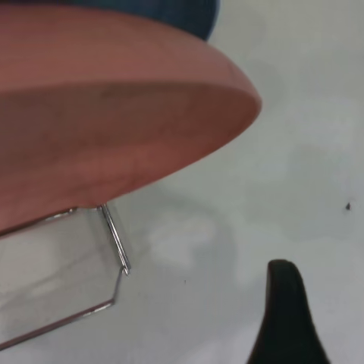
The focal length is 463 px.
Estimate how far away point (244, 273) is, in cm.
28.7
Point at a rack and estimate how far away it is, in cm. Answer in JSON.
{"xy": [113, 250], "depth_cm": 26.6}
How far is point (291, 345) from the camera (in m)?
0.09
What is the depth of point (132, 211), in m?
0.27
